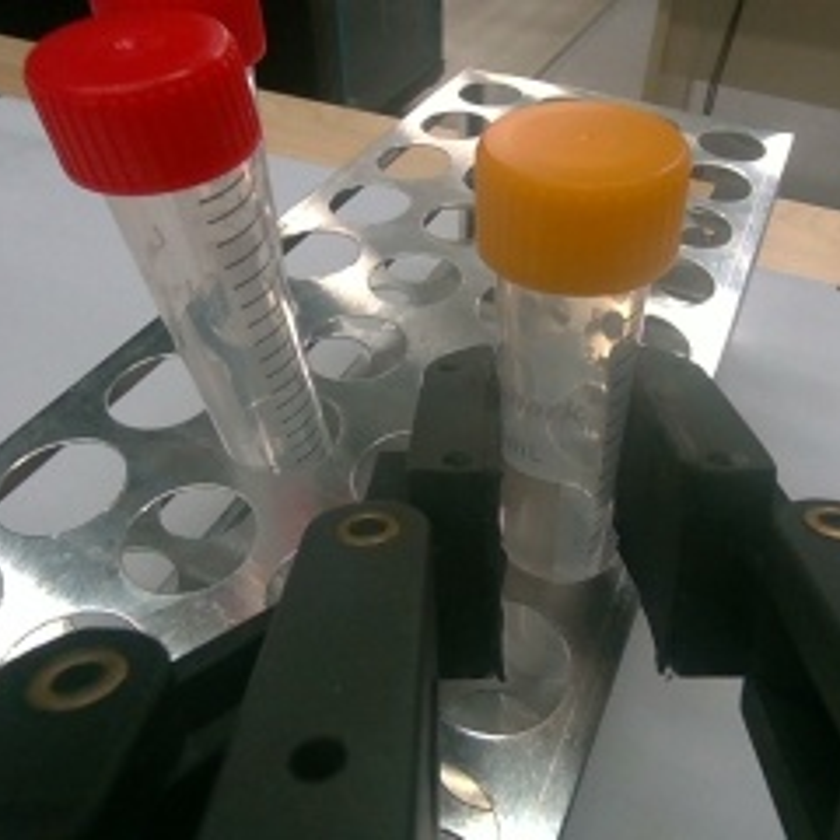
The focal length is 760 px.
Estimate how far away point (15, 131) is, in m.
0.345
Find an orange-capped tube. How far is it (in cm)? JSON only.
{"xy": [582, 162], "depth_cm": 6.1}
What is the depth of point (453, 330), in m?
0.138
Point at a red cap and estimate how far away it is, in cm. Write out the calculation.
Pixel: (134, 78)
Endpoints: (50, 132), (242, 68)
Span in pixels = √((242 - 50)² + (132 - 68)²) = 202 px
Real span ≈ 2.0 cm
Distance from the camera = focal length · real span / span in pixels = 760 · 2.0 / 202 = 7.5 cm
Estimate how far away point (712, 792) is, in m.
0.159
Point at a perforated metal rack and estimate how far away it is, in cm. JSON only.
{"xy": [393, 281], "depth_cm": 15.1}
